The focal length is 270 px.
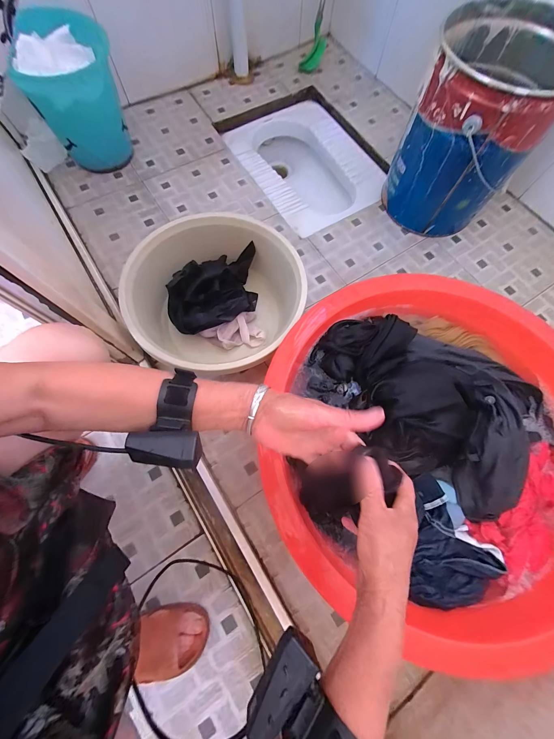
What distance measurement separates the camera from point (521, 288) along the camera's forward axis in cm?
71.4

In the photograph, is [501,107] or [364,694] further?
[501,107]

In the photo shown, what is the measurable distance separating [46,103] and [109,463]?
812 millimetres

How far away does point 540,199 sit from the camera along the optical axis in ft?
2.530

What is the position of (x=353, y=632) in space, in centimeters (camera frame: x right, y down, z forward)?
(6.5, 22.3, 23.0)

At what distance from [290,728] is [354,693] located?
5.4cm

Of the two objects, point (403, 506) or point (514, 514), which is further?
point (514, 514)

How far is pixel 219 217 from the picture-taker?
23.13 inches

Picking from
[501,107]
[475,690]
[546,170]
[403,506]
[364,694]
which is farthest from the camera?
[546,170]

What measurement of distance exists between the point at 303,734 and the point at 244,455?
38.7 centimetres

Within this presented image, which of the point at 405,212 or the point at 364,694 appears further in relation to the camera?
the point at 405,212

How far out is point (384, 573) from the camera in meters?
0.245

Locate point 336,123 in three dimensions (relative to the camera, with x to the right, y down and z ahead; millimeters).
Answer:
(198, -819, 905)

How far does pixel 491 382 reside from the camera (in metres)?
0.460

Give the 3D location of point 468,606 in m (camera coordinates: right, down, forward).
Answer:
(0.289, 0.357, 0.409)

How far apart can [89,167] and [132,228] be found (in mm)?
230

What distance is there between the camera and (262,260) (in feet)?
2.196

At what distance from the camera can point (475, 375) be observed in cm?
47.0

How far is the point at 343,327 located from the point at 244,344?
23.3 centimetres

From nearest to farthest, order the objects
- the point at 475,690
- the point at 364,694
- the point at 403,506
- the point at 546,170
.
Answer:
the point at 364,694, the point at 403,506, the point at 475,690, the point at 546,170

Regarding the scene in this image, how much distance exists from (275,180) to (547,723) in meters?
1.214

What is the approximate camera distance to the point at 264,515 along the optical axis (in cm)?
53.7

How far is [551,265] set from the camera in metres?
0.730
